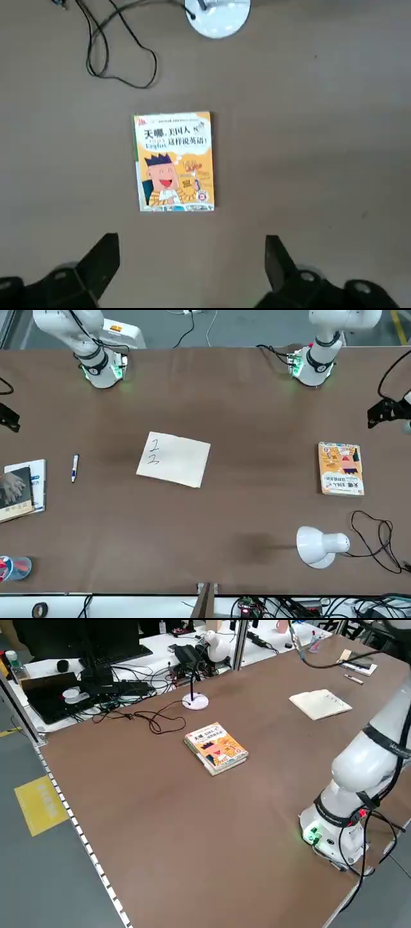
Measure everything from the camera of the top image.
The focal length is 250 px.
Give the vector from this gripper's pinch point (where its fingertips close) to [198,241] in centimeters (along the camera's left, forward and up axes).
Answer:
(1.2, 48.4, -16.6)

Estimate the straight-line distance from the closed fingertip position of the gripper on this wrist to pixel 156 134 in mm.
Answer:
436

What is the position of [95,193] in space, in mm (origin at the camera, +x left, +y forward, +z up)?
(283, 631, -93)

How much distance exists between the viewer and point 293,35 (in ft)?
1.767

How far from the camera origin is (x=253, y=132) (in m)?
0.582

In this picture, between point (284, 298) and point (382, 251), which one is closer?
point (284, 298)

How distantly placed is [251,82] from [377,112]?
29.2 cm

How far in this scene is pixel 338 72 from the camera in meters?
0.548

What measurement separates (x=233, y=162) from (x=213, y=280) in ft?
1.064

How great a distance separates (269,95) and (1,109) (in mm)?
645

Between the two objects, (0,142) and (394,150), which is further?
(0,142)

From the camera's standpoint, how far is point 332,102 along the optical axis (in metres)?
0.561

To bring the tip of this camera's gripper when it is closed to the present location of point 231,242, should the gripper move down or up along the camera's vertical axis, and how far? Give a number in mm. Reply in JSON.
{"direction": "down", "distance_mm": 168}

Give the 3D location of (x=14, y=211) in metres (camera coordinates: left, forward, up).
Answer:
(0.506, 0.653, -0.143)

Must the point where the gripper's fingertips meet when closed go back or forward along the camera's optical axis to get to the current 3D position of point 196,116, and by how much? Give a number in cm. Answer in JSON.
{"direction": "forward", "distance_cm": 39.7}

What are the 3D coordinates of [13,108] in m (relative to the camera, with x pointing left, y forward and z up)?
(0.470, 0.602, 0.119)

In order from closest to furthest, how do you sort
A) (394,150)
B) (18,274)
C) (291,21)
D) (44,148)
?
(291,21)
(394,150)
(44,148)
(18,274)

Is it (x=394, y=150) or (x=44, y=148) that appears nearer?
(x=394, y=150)

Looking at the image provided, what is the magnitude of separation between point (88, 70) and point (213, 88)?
0.295m

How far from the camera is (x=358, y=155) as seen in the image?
0.580 metres

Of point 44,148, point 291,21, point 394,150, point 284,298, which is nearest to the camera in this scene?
point 284,298

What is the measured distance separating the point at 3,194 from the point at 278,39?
78.3 cm

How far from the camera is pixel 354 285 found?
91 millimetres

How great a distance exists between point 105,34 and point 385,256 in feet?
2.832

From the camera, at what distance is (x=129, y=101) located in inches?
22.99

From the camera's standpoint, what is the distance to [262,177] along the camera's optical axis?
600mm

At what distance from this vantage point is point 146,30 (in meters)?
0.552
